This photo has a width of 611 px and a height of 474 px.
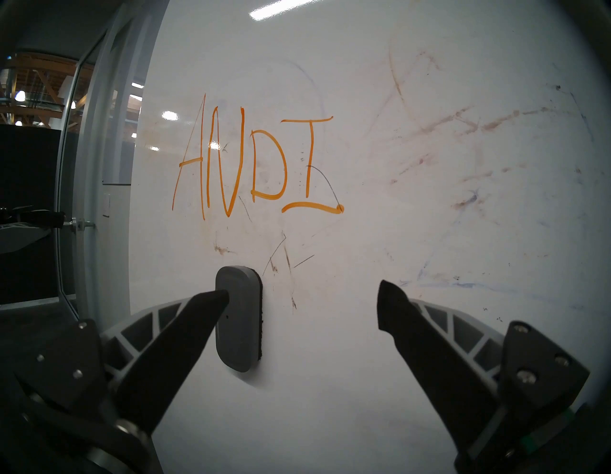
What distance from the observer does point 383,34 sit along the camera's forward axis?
189mm

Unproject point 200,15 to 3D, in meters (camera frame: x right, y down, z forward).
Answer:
(-0.172, -0.365, 0.320)

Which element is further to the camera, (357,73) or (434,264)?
(357,73)

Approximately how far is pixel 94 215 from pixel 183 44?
1540 millimetres

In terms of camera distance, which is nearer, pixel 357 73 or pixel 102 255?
pixel 357 73

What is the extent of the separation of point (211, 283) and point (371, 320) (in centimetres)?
21.4

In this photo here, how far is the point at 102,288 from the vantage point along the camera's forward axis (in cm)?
130.3

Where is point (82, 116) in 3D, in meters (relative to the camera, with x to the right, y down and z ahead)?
(-1.426, -0.749, 1.199)

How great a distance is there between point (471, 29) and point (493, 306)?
9.15 inches

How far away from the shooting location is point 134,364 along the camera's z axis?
0.053 meters

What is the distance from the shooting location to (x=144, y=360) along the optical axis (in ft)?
0.188

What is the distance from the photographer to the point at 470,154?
0.163 metres

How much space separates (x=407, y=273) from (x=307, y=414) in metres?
0.200

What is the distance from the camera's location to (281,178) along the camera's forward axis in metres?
0.249

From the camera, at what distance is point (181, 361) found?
74 millimetres

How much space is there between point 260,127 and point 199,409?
0.446m

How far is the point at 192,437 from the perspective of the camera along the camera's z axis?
366mm

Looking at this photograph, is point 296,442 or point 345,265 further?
point 296,442

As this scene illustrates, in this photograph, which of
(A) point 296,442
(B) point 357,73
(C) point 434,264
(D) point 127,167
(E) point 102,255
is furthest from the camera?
(E) point 102,255

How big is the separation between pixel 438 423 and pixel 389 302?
0.620 ft

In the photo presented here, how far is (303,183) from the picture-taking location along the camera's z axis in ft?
0.775

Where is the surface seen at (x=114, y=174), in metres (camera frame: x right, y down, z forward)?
(-1.046, -0.323, 1.157)

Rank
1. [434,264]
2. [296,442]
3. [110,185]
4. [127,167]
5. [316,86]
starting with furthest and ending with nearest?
[110,185], [127,167], [296,442], [316,86], [434,264]
